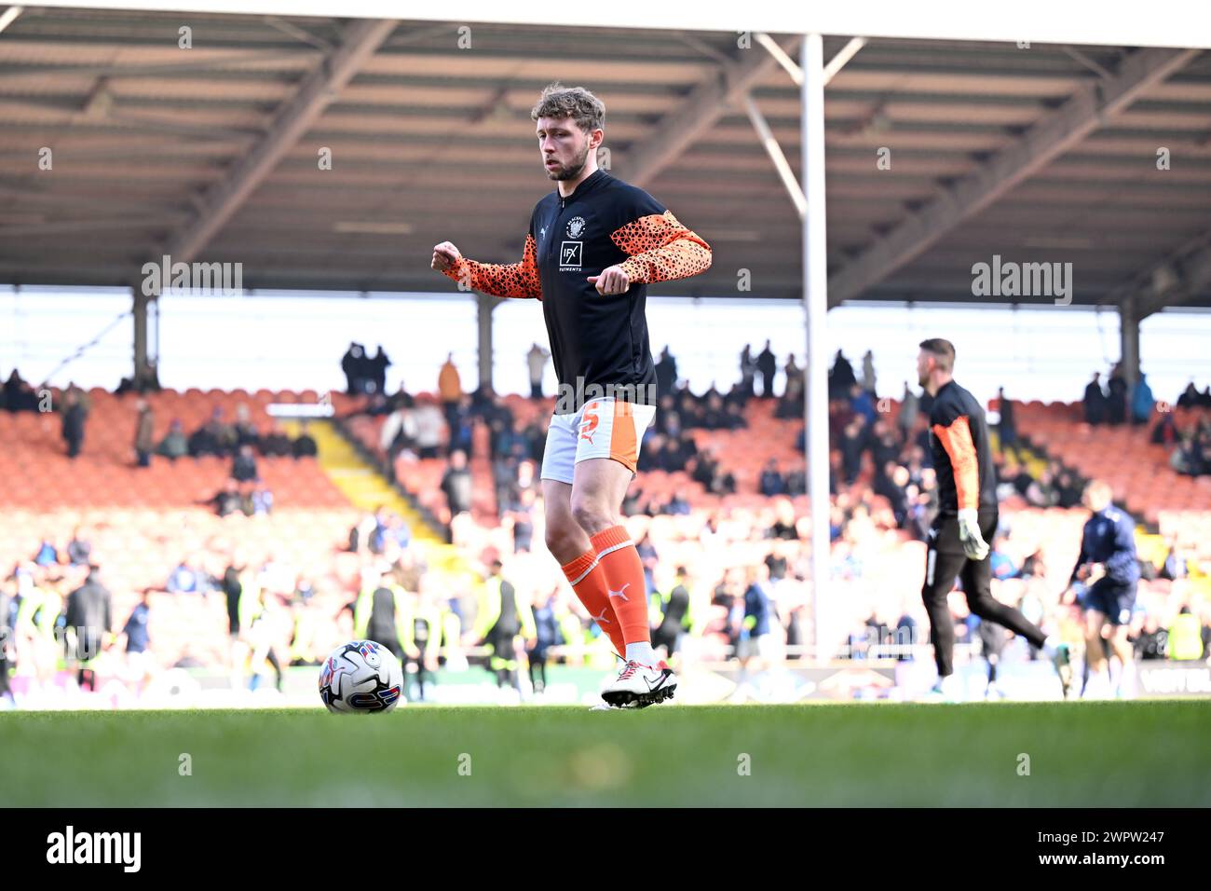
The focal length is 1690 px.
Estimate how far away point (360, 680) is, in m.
6.066
